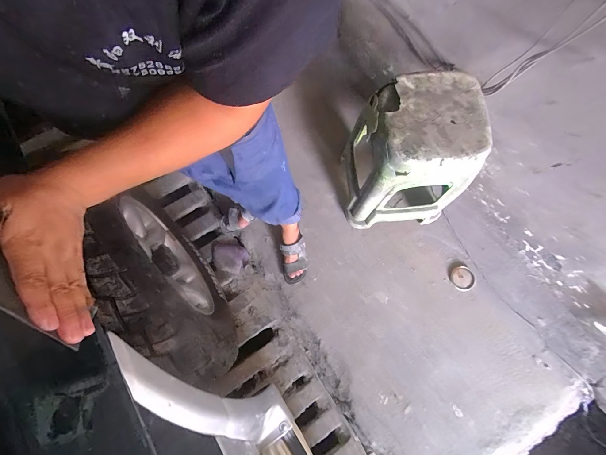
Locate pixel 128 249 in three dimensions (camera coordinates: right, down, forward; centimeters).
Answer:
(-35.2, 4.5, 57.1)

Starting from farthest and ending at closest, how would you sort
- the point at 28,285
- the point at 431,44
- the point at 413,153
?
the point at 431,44
the point at 413,153
the point at 28,285

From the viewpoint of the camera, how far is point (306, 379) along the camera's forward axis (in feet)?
3.835

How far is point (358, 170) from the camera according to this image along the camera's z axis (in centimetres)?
109.3

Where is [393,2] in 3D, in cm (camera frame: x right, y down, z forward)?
(32.1, -79.6, 100.4)

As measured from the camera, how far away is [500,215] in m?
1.202

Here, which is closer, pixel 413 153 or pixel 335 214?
pixel 413 153

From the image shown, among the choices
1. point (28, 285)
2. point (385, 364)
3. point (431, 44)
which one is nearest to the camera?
point (28, 285)

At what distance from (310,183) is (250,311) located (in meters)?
0.625

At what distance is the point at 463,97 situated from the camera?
80.0 centimetres

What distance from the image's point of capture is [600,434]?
1.256m

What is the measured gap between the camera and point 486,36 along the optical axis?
87.4cm

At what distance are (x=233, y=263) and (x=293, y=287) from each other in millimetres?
295

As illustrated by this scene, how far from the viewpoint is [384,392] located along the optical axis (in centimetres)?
110.8

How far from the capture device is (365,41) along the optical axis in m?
1.194

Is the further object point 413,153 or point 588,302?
point 588,302

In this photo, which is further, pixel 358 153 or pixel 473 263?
pixel 473 263

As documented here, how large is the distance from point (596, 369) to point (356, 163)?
1325mm

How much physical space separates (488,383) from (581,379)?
0.371m

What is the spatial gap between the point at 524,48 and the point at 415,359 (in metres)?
1.088

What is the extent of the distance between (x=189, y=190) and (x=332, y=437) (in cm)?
124.4

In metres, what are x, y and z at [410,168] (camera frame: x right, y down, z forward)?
(0.300, -0.165, 0.793)

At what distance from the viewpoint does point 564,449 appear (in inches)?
51.93
